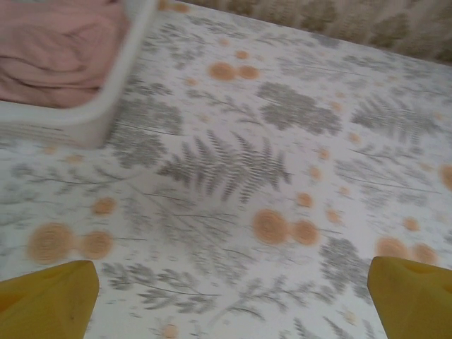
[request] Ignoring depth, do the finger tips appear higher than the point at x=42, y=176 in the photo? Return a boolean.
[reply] false
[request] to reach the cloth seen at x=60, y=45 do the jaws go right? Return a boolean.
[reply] false
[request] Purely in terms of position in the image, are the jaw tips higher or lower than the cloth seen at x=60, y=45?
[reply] lower
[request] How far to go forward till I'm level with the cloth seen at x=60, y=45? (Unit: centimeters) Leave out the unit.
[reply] 27.3
